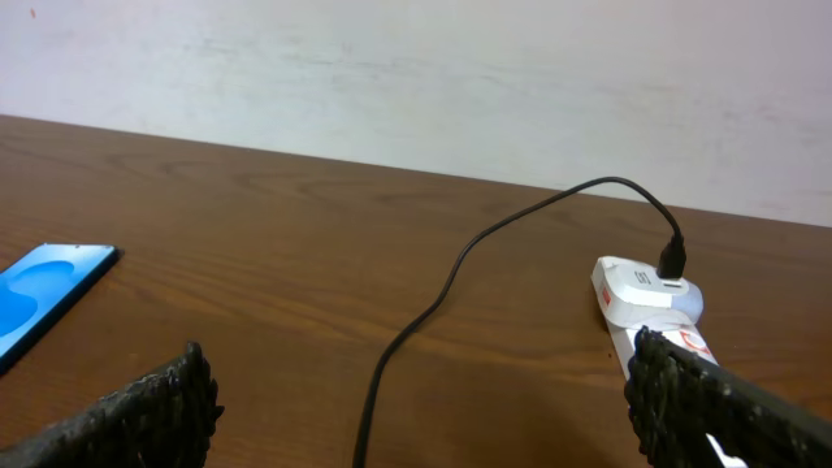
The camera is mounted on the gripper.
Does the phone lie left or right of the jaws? left
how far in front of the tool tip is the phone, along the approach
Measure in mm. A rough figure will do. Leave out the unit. 224
